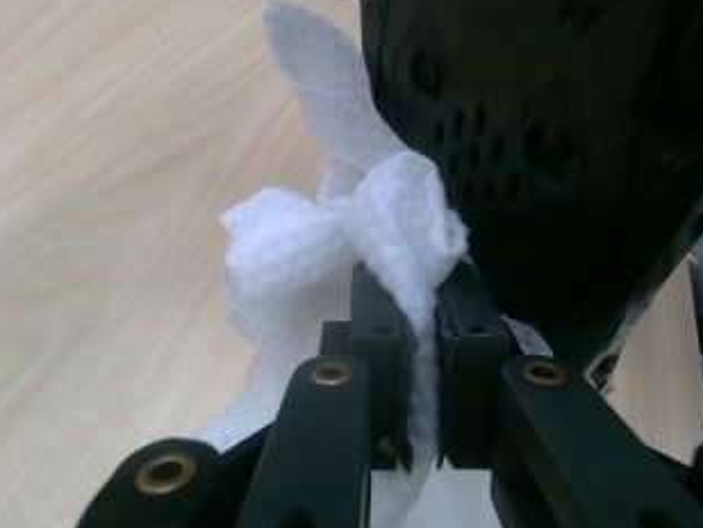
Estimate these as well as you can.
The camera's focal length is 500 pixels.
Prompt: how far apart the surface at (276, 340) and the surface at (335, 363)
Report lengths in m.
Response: It's about 0.071 meters.

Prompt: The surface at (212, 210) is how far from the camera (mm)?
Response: 205 millimeters or so.

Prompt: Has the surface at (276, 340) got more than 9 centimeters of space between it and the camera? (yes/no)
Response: Yes

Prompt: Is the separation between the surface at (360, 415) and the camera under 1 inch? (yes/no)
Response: No

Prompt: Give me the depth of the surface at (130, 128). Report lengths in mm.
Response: About 223 millimeters.

